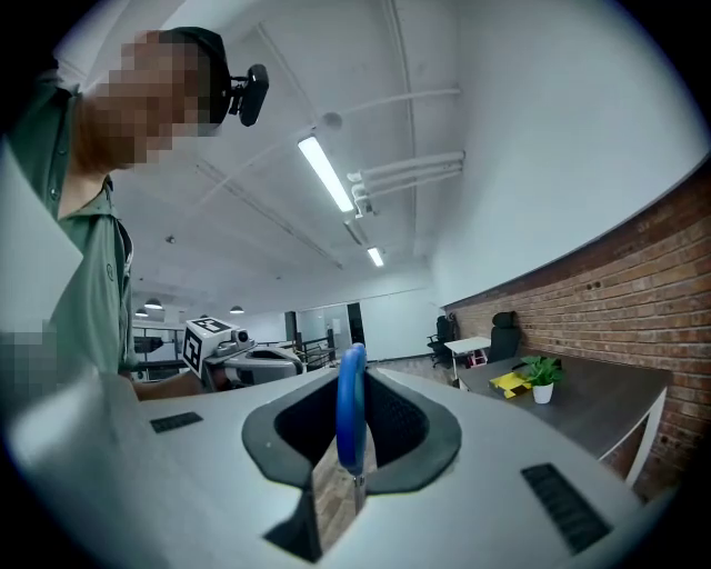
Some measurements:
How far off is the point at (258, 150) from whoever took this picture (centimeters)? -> Maybe 152.3 cm.
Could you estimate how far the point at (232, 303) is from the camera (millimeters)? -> About 5648 mm from the camera.
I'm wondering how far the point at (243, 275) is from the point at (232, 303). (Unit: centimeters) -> About 186.5 cm.
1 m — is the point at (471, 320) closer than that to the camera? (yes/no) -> No
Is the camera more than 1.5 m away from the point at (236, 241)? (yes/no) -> Yes
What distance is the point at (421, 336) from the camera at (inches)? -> Estimated at 180.5 in.
